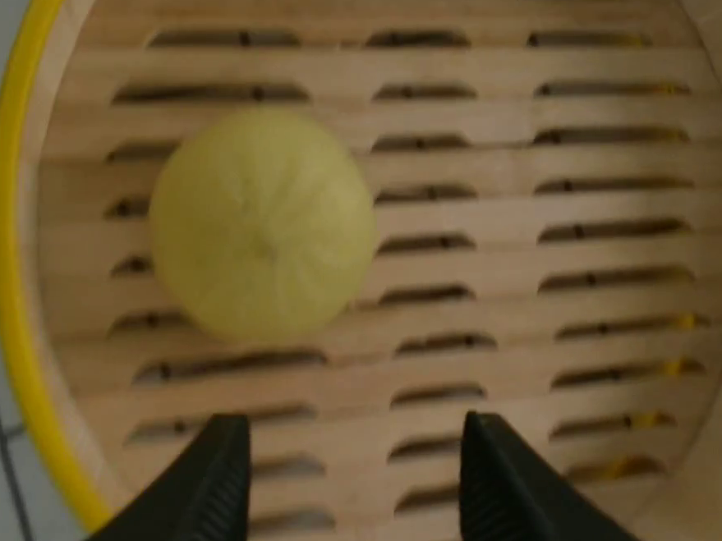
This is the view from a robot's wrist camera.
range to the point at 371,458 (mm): 201
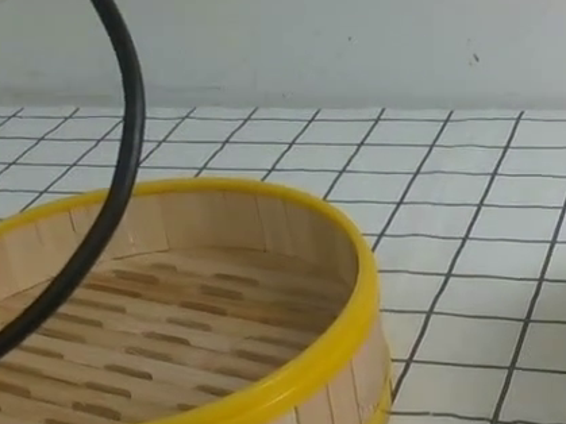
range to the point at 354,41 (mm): 857
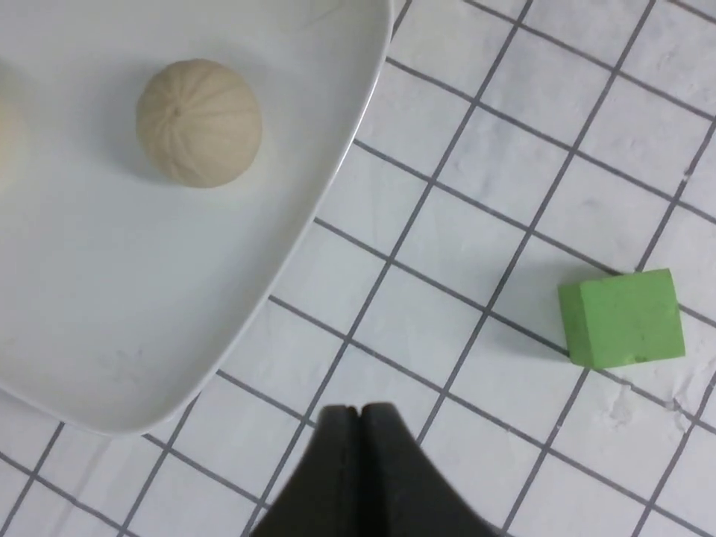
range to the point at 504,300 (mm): 305
